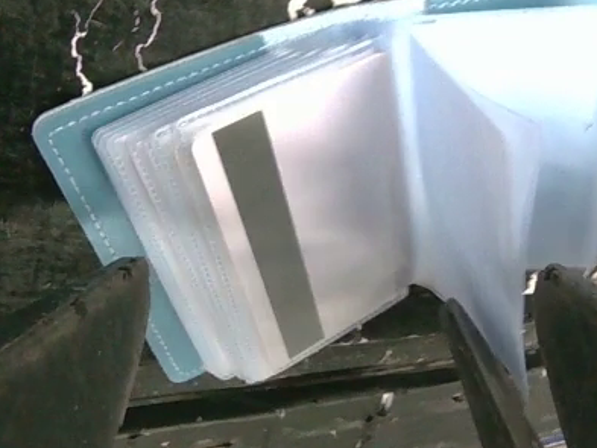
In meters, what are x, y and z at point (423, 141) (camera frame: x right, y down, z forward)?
(0.035, -0.023, 0.180)

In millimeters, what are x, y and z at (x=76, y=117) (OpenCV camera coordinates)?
(-50, -24, 154)

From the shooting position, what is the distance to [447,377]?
299 millimetres

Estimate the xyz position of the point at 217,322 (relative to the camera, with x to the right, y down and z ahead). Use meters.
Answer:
(-0.022, 0.027, 0.187)

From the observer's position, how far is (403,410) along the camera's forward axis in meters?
0.299

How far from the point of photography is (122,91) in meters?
0.154

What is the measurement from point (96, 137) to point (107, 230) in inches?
1.02

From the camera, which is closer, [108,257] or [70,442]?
[70,442]

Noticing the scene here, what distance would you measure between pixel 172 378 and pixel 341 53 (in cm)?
12.1

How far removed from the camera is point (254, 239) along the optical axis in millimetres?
170

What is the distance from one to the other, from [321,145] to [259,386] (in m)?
0.127

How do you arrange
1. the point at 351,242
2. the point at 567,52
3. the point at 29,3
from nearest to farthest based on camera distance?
the point at 29,3, the point at 567,52, the point at 351,242

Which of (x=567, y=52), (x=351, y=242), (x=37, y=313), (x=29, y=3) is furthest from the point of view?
(x=351, y=242)

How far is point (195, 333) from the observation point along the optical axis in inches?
7.59

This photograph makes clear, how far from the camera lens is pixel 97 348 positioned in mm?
122

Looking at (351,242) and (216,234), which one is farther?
(351,242)

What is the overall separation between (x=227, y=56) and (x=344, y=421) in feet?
0.600

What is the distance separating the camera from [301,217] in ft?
0.572

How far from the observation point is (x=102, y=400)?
12.5 centimetres

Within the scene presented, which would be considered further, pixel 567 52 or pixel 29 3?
pixel 567 52

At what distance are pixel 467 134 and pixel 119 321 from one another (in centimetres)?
9.3

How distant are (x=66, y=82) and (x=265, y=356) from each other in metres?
0.095

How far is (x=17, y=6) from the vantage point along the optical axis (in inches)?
5.50
